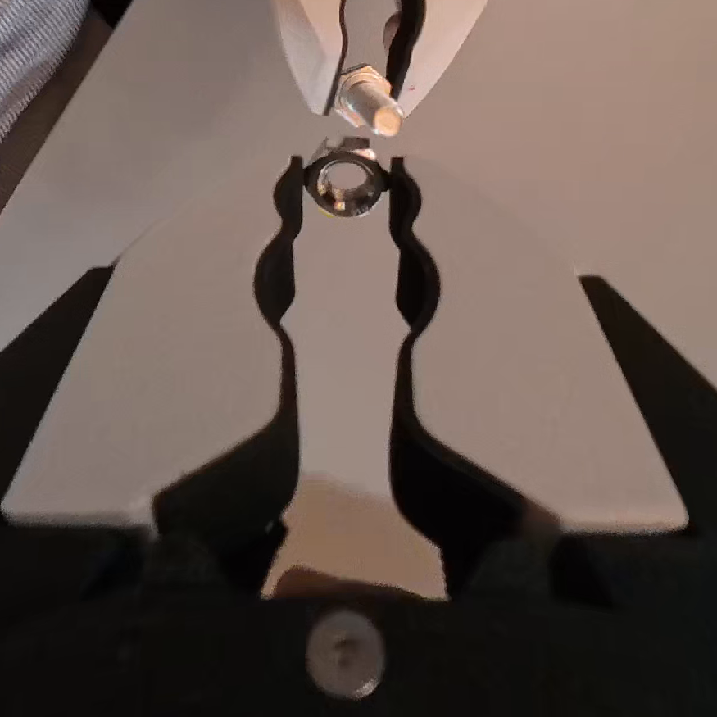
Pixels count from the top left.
Looking at the spot at column 592, row 546 and the silver hex nut near column 342, row 193, the one further back is the silver hex nut near column 342, row 193.
The bolt near column 372, row 106 has a depth from the camera of 16.5 centimetres.
The image puts the spot at column 174, row 342 at a depth of 8.5 centimetres.
Looking at the spot at column 177, row 254 and the spot at column 228, row 492, the camera sits closer to the spot at column 228, row 492.
From the viewpoint of this photo, the spot at column 291, row 372 is 8.3 centimetres away.
The estimated distance from the bolt near column 372, row 106 to the silver hex nut near column 342, row 193 is 4.0 centimetres.
The estimated depth of the spot at column 249, row 279 from the camera is 9.3 centimetres.
